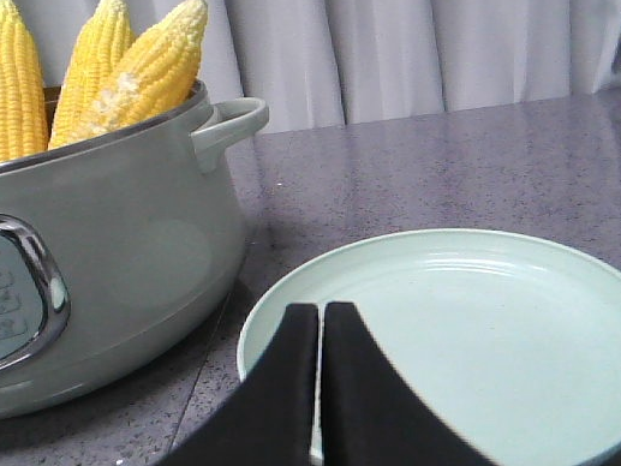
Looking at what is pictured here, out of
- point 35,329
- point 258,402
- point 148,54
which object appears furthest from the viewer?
point 148,54

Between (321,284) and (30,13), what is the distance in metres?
0.62

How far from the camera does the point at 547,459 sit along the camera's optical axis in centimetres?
23.4

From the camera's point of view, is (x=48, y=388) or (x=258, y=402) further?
(x=48, y=388)

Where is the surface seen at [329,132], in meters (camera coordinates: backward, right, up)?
(-0.752, 0.024, 0.127)

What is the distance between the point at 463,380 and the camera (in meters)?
0.28

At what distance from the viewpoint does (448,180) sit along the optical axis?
0.54 m

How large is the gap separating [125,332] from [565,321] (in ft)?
0.72

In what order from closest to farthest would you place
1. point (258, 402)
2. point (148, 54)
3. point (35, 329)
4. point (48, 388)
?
point (258, 402)
point (35, 329)
point (48, 388)
point (148, 54)

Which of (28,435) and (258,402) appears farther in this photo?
(28,435)

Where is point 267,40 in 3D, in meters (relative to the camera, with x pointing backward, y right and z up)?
(-0.751, -0.055, 0.246)

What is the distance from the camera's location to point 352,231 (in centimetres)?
47.0

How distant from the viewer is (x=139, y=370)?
13.50 inches

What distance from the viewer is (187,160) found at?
1.044ft

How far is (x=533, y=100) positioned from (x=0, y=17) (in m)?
0.60

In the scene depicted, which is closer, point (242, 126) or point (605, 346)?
point (605, 346)

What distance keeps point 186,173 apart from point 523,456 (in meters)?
0.21

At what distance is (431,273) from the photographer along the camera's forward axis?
36.7 centimetres

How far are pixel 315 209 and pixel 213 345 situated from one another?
200 mm

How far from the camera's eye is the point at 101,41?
415 mm

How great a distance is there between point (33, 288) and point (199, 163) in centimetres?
10.5

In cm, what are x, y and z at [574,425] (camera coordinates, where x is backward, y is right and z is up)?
(-24.7, 10.7, -7.8)

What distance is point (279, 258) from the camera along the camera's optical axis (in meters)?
0.45
